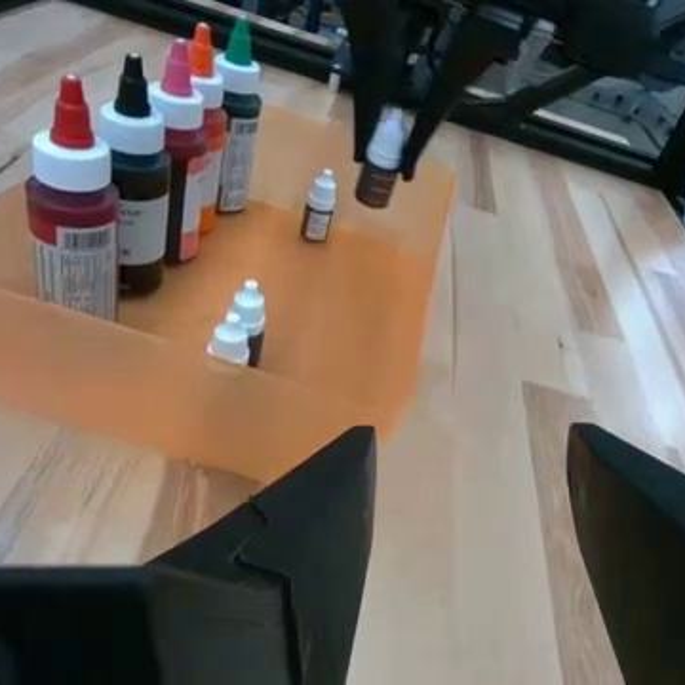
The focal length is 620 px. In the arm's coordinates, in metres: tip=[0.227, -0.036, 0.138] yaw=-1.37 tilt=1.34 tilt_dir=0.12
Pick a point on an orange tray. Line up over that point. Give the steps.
Orange tray: at (381, 352)
Going straight down, the gripper lands: below the picture
Offset right in the picture ≈ 0.008 m
Offset up in the picture ≈ 0.220 m
Picture right, in the arm's axes = (cos(yaw), sin(yaw)) = (cos(-1.37), sin(-1.37)) = (0.199, -0.980)
Picture up, in the arm's axes = (-sin(yaw), cos(yaw)) = (0.980, 0.199)
Move = offset right × picture right + offset up × picture up = 0.008 × (0.199, -0.980) + 0.220 × (0.980, 0.199) = (0.217, 0.036) m
Target = tip + move = (0.227, -0.036) + (0.217, 0.036) = (0.444, 0.000) m
Length of the move = √(0.217² + 0.036²) = 0.220 m
Lined up to begin with (within 0.02 m)? 0.220 ≥ 0.02, so no
